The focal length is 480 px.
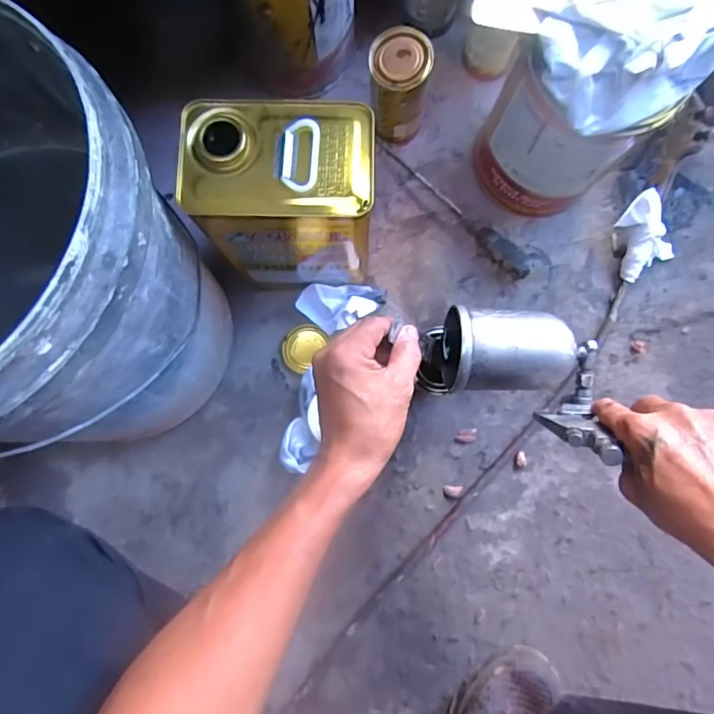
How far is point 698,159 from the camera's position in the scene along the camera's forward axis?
0.66 metres

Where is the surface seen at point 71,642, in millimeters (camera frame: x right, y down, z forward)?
(-191, 191, 324)

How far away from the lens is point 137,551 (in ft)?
2.01

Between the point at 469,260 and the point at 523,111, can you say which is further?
the point at 469,260

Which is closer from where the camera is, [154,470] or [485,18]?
[485,18]

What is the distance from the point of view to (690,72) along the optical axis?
432 millimetres

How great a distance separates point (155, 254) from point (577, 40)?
1.359ft

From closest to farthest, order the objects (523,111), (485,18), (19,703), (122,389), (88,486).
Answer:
(19,703) < (122,389) < (485,18) < (523,111) < (88,486)

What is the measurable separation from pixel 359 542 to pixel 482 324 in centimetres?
35.0

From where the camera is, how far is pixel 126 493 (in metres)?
0.61

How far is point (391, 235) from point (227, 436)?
343mm

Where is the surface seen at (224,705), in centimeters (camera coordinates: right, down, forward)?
(-7.9, 20.8, 28.9)

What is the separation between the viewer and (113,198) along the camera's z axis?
29.7 cm

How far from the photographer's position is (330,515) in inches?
13.55

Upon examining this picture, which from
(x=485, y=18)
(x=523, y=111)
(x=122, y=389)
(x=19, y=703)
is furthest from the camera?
(x=523, y=111)

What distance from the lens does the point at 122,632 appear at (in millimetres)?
357

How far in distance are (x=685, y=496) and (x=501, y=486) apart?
32.1cm

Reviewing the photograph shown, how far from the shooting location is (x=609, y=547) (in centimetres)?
61.9

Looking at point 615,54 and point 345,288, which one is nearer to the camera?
point 615,54

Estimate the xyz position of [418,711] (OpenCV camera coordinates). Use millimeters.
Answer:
(79, 456, 621)

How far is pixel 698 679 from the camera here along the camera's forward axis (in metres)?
0.61

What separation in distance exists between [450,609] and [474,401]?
0.27 meters

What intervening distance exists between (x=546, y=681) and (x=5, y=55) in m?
0.82
